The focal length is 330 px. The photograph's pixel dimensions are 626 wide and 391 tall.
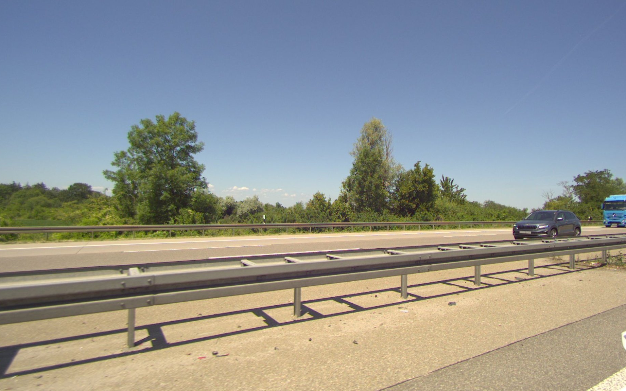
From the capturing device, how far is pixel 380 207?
109 ft

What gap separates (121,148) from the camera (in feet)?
98.8

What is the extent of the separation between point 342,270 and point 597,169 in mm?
83500

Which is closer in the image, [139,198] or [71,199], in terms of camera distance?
[71,199]

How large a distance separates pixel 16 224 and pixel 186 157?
1252 cm

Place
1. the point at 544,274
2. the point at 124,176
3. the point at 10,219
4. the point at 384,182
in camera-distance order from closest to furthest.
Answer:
the point at 544,274 → the point at 10,219 → the point at 124,176 → the point at 384,182

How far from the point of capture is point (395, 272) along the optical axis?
16.2 feet

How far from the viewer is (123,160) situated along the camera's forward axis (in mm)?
29715

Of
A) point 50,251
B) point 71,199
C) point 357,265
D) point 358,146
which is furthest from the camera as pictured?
point 358,146

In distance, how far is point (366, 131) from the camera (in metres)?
38.1

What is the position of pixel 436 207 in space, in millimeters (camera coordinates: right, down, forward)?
(15311, 1410, 41334)

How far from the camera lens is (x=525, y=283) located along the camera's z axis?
6.50m

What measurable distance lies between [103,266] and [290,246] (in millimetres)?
6658

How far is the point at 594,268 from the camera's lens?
325 inches

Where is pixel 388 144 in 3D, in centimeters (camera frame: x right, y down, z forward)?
(921, -591, 4061)

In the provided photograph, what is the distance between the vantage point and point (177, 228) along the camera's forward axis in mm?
24654

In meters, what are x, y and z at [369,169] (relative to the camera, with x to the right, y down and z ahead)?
(5.55, -2.43, 32.74)

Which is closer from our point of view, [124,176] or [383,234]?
[383,234]

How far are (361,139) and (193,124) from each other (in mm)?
19594

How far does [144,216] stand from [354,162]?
19162 millimetres

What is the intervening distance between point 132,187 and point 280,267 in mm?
29232

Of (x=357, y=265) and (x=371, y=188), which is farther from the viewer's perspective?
(x=371, y=188)

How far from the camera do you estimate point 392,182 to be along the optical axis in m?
40.4
